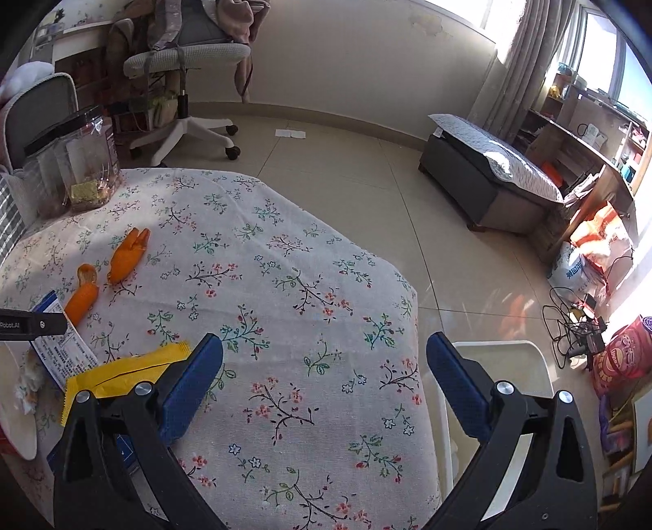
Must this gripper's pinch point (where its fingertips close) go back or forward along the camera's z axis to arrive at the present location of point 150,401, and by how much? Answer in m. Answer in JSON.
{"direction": "back", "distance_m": 0.073}

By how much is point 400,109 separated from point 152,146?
1497 millimetres

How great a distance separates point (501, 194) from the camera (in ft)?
2.586

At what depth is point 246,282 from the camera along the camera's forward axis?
0.816ft

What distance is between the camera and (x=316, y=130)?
4.482 feet

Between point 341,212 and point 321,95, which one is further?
point 321,95

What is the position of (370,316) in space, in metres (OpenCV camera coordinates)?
(0.043, 0.049, 0.239)

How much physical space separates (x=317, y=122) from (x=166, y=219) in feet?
4.842

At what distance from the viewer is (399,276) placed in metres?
0.308

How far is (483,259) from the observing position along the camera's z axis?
2.730ft

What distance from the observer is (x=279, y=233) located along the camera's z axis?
331mm

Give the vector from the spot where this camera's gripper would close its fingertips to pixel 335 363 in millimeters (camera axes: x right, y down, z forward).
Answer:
(7, 45, 73)

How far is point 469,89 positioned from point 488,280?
1.368 meters

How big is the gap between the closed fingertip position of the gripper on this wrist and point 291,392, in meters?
0.085

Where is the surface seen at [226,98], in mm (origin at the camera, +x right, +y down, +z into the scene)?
(-670, -1127, 1316)

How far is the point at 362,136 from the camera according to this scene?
57.29 inches

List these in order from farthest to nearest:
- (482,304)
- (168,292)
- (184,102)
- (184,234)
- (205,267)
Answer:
(184,102) → (482,304) → (184,234) → (205,267) → (168,292)

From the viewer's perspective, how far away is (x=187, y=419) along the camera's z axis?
0.067 metres

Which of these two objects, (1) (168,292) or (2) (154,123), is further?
(2) (154,123)

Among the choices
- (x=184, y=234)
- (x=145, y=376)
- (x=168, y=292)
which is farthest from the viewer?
(x=184, y=234)

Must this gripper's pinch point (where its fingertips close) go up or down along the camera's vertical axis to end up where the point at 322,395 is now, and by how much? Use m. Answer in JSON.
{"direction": "down", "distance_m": 0.065}

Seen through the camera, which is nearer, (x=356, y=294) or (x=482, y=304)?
(x=356, y=294)

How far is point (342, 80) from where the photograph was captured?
49.69 inches

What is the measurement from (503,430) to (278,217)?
0.348 metres

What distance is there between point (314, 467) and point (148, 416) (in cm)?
14.5

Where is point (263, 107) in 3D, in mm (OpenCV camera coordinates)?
(-407, -1040, 1371)

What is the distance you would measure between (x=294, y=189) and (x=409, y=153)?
38.81 inches
